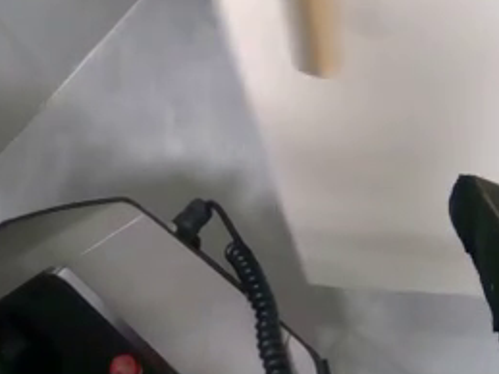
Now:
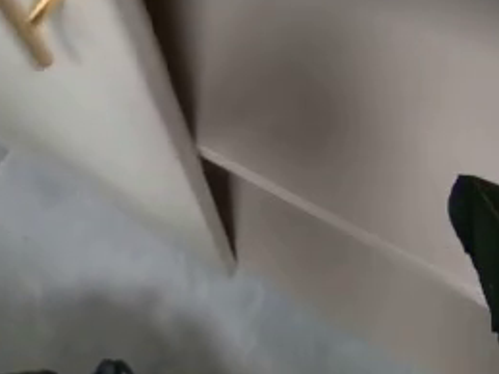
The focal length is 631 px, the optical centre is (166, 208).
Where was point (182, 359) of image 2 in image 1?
[267, 234]
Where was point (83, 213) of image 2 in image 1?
[182, 84]
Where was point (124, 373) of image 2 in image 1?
[214, 211]
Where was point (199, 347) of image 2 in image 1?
[286, 223]
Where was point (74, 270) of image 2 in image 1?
[166, 139]
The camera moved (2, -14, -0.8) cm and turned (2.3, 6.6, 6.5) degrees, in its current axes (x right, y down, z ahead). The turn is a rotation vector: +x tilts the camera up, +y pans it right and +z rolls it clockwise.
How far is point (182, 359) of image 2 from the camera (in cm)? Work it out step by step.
Same point in image 1: (267, 234)
Lens distortion: small
Corrected for the turn = (267, 234) rotated by (-2.3, -6.6, -6.5) degrees = (197, 252)
Parallax in y = 252 - 359 = -107 px
Pixels from centre = 252 - 208 = 44 px
Depth = (focal length * move down - pixels from centre * move ahead) / parallax = (631 * (-14) - 44 * (-0.8)) / (-107) = (-8834 - (-35.2)) / (-107) = -8798.8 / (-107) = 82.2 cm
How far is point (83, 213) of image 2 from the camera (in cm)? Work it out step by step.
Same point in image 1: (182, 84)
Lens distortion: small
Corrected for the turn = (182, 84) rotated by (-2.3, -6.6, -6.5) degrees = (97, 113)
Parallax in y = 113 - 213 = -100 px
Pixels from centre = 113 - 208 = -95 px
Depth = (focal length * move down - pixels from centre * move ahead) / parallax = (631 * (-14) - (-95) * (-0.8)) / (-100) = (-8834 - 76) / (-100) = -8910 / (-100) = 89.1 cm
